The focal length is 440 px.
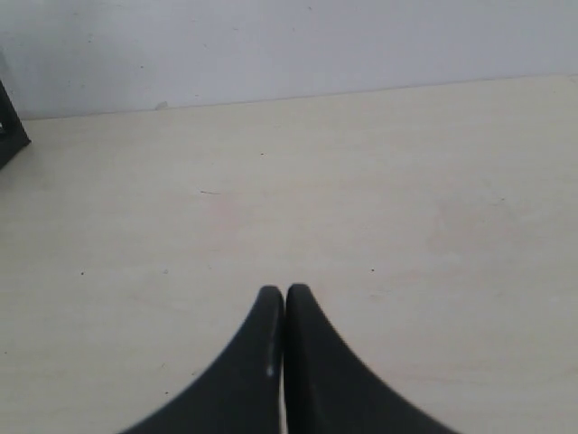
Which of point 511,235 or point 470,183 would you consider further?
point 470,183

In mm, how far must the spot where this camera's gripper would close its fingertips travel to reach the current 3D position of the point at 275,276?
251

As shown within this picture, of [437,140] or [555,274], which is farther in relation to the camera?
[437,140]

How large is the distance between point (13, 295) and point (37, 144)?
12.35 inches

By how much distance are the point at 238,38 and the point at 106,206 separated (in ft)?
0.974

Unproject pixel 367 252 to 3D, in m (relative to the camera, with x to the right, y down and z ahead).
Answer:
(0.068, 0.046, 0.381)

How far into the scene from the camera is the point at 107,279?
387 millimetres

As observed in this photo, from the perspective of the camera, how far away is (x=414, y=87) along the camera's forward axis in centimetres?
65.7

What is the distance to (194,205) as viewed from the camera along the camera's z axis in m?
0.466

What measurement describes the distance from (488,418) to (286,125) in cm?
42.3

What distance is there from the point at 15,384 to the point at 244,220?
0.721 feet

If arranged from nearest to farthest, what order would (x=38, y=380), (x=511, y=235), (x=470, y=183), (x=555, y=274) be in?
(x=38, y=380)
(x=555, y=274)
(x=511, y=235)
(x=470, y=183)

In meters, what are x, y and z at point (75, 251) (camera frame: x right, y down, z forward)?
(-0.200, 0.050, 0.423)

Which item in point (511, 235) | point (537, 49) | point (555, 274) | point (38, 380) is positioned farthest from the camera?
point (537, 49)

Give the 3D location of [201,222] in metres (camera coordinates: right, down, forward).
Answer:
(-0.085, 0.024, 0.439)

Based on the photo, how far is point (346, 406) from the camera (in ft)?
0.214

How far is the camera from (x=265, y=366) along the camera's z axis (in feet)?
0.255

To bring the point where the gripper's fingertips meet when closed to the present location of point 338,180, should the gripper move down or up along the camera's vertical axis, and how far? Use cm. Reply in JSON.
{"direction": "up", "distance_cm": 5.1}

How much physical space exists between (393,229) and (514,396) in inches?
6.58

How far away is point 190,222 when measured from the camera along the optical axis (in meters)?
0.442

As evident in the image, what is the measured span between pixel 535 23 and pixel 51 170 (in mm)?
659

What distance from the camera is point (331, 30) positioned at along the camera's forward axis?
610mm

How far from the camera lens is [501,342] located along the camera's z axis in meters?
0.298

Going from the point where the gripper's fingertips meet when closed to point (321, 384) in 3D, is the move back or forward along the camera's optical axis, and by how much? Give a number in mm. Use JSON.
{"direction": "back", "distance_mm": 48}

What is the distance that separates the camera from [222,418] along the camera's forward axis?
61 millimetres

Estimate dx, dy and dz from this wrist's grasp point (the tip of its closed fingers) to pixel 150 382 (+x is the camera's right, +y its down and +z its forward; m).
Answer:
(-0.091, 0.091, 0.180)
